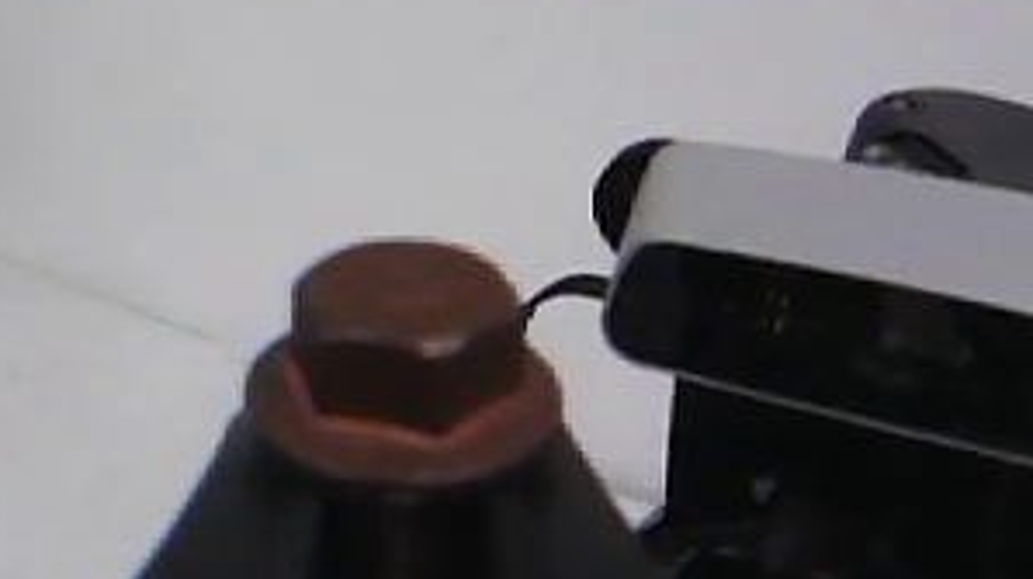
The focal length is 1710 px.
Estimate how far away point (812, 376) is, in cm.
21.6
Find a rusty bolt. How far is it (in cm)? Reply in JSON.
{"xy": [403, 379], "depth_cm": 9.6}
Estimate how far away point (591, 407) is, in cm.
76.0
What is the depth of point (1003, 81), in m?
0.654
